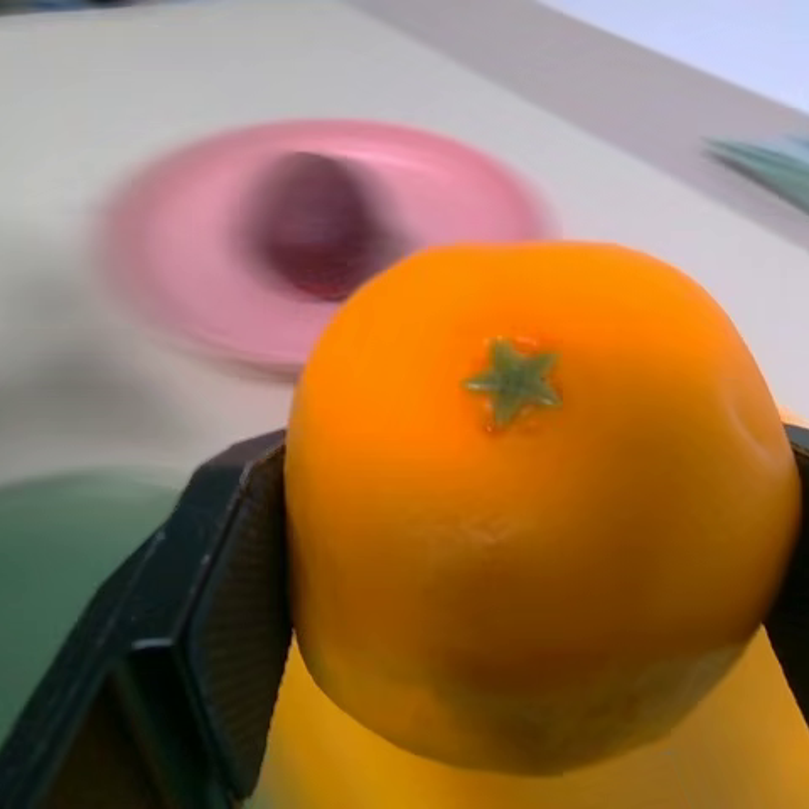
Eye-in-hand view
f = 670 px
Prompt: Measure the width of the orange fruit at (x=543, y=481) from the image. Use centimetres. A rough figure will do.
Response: About 6 cm.

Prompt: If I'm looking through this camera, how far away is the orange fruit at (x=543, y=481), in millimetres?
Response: Its depth is about 65 mm.

